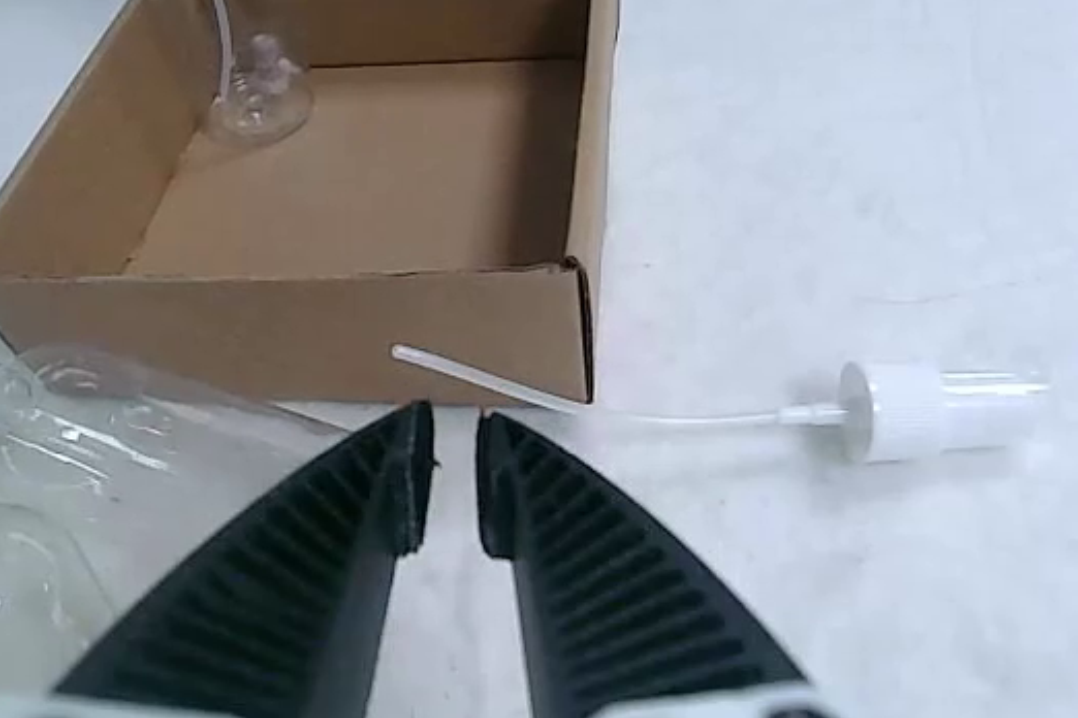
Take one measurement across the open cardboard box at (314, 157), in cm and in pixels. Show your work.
Actual span: about 14.7 cm
Edges: (28, 151), (606, 164)
Span in the image = sqrt((606 - 28)^2 + (164 - 151)^2) = 578 px
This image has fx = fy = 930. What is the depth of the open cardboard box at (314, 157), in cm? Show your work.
Distance from the camera = focal length * actual span / span in the image = 930 * 14.7 / 578 = 23.7 cm
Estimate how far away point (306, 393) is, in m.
0.240
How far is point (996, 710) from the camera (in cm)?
18.4
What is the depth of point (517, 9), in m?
0.312
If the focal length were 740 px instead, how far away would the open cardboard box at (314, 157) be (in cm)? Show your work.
Distance from the camera = focal length * actual span / span in the image = 740 * 14.7 / 578 = 18.8 cm
